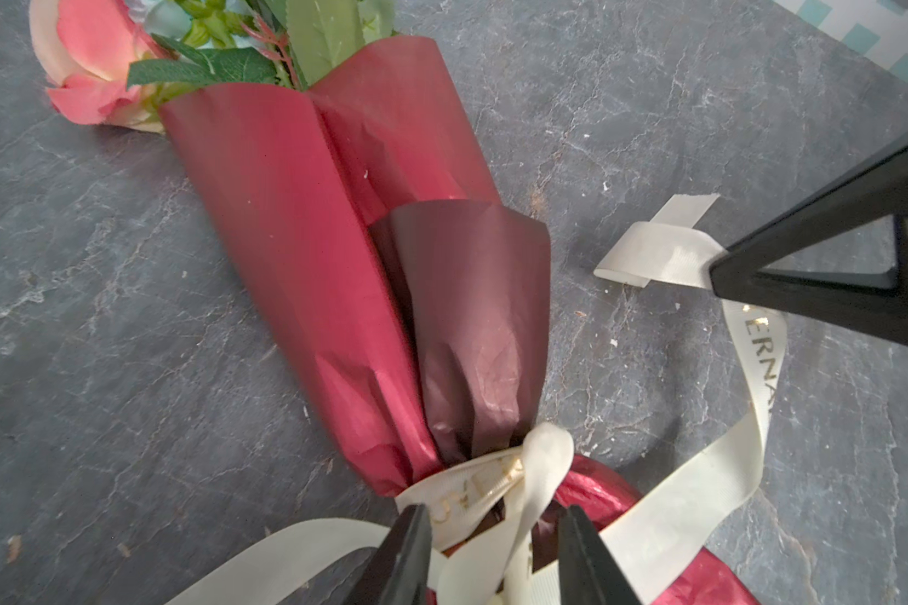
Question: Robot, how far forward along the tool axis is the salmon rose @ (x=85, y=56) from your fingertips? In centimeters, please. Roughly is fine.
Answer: 17

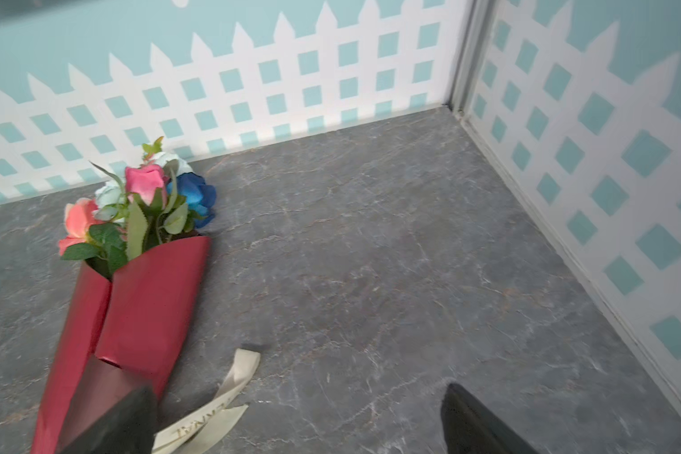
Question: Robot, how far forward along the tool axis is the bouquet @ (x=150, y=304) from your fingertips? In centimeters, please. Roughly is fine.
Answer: 17

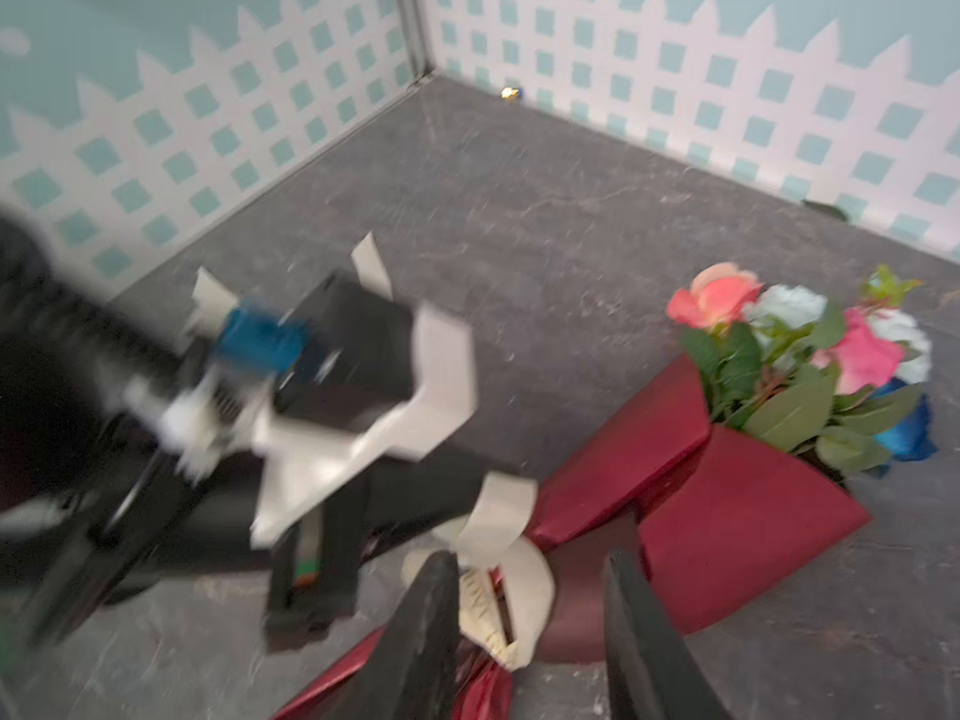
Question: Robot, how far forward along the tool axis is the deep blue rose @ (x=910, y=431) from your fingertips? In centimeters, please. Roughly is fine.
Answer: 18

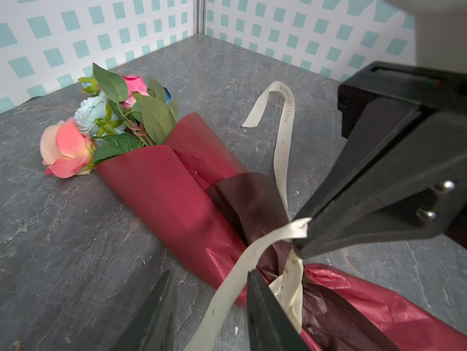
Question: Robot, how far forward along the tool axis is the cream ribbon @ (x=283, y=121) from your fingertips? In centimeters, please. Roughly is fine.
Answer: 33

